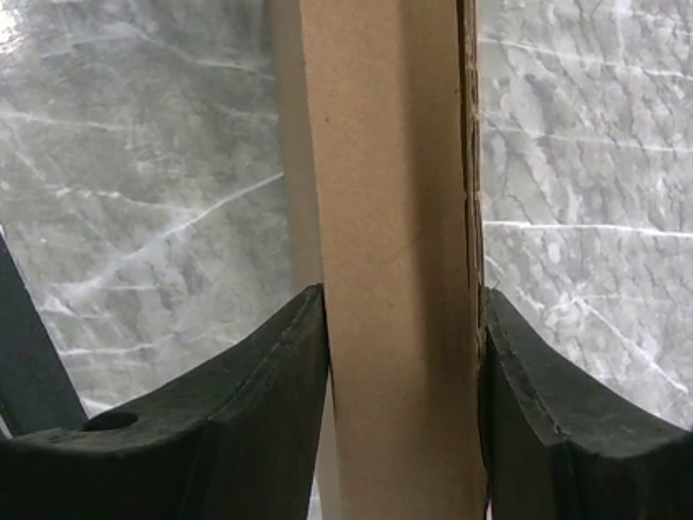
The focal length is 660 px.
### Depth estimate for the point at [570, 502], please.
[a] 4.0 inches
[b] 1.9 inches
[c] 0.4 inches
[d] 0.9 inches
b

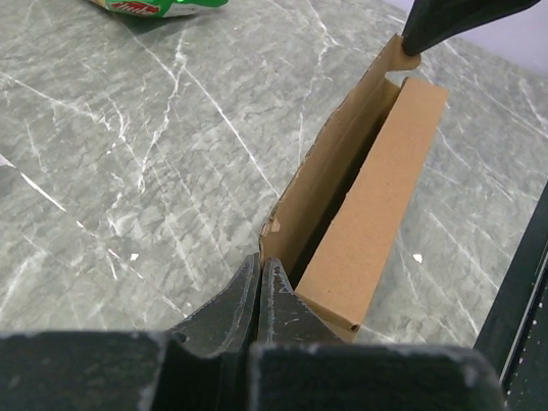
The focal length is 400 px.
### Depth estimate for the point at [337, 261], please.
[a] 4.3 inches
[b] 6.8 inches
b

